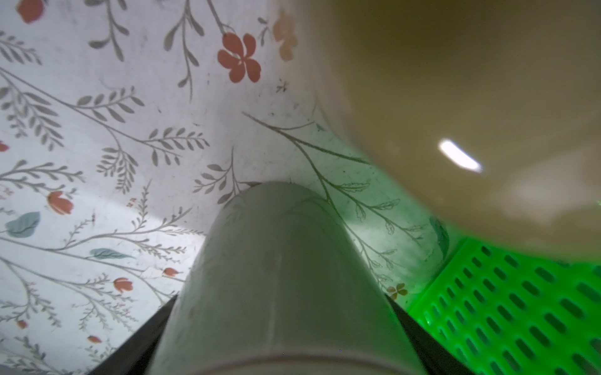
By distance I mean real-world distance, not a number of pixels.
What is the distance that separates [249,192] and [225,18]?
2.77 inches

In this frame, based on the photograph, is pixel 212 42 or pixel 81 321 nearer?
pixel 212 42

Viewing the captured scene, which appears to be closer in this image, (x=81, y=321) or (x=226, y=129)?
(x=226, y=129)

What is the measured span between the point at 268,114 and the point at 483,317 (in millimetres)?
136

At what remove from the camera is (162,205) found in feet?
0.372

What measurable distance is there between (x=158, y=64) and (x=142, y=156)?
0.134 ft

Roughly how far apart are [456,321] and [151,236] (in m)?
0.171

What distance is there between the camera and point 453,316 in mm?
112

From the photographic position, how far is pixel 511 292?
0.093 metres

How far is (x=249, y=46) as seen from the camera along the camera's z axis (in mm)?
88

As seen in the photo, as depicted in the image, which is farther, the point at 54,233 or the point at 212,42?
the point at 54,233

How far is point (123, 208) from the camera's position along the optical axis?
0.113 m

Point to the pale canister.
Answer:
[283, 276]

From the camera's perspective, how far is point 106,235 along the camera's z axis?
119 mm

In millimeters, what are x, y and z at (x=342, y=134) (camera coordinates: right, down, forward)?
(27, -23, 102)

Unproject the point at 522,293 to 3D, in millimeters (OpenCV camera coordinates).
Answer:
(101, 43, 89)

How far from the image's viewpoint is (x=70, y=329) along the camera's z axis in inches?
5.79

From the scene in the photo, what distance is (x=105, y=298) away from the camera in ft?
0.451
